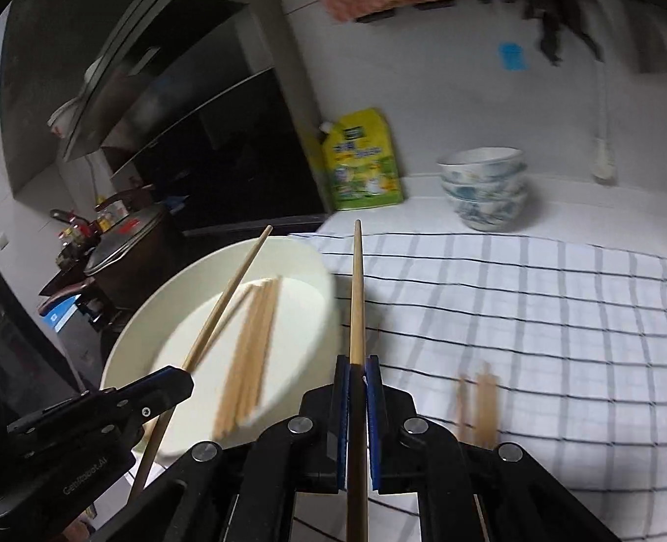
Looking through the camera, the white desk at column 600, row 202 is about 34 cm away.
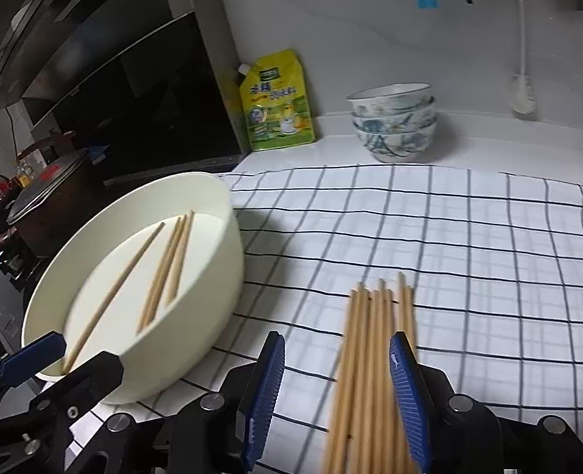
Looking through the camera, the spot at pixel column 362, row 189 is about 38 cm away.
